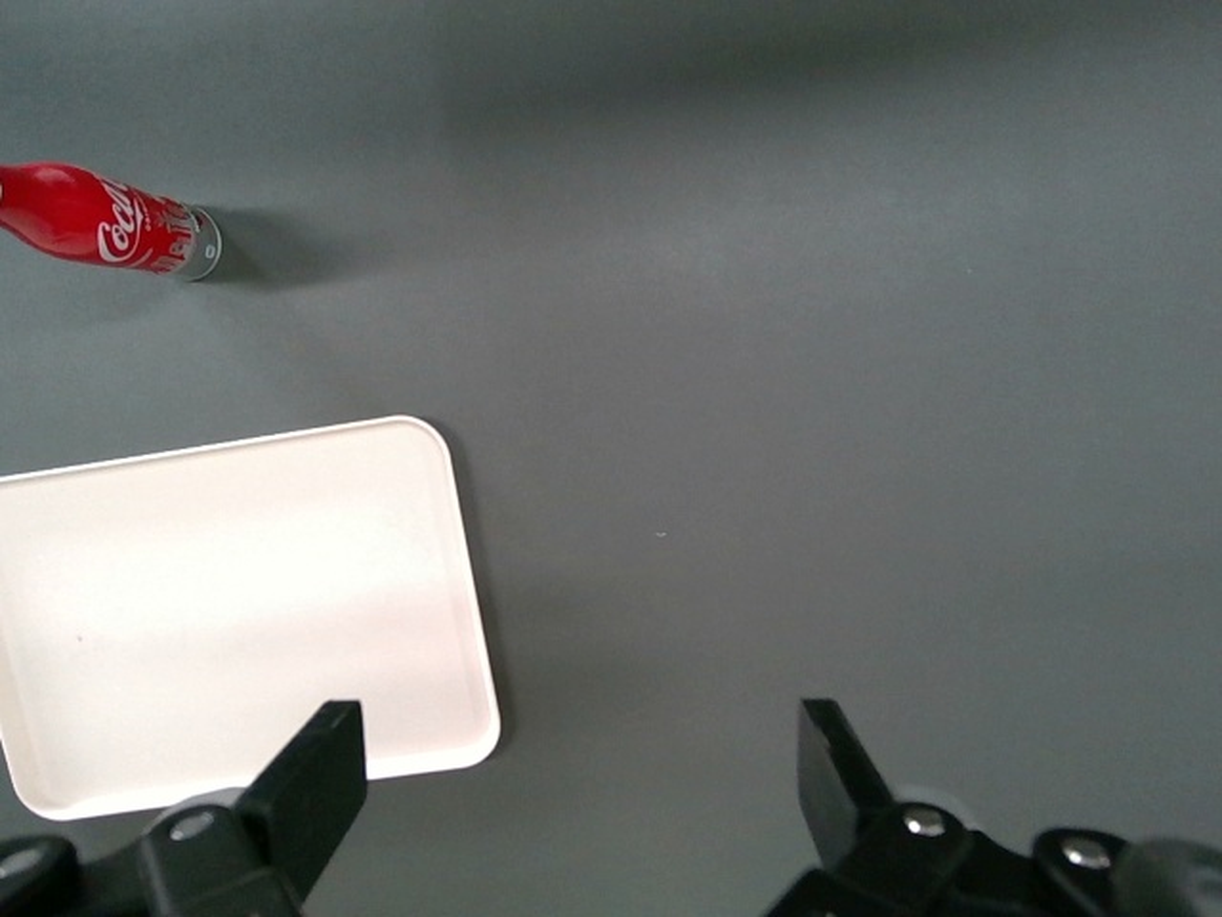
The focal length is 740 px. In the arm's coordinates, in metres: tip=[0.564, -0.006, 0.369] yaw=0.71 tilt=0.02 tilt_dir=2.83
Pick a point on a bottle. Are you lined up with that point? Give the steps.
Bottle: pixel (86, 218)
Spot straight below the gripper: (613, 473)
Error right in the image ≈ -0.283 m
Error up in the image ≈ 0.162 m
Image right, in the arm's axes = (cos(yaw), sin(yaw)) = (cos(0.71), sin(0.71)) = (0.758, 0.652)
Image up, in the arm's axes = (-sin(yaw), cos(yaw)) = (-0.652, 0.758)
Move = error right · image right + error up · image up = -0.283 · (0.758, 0.652) + 0.162 · (-0.652, 0.758) = (-0.320, -0.062) m
New position = tip + move = (0.564, -0.006) + (-0.320, -0.062) = (0.244, -0.068) m
Distance to move = √((-0.320)² + (-0.062)²) = 0.326 m
Lined up (within 0.02 m)? 0.326 ≥ 0.02, so no
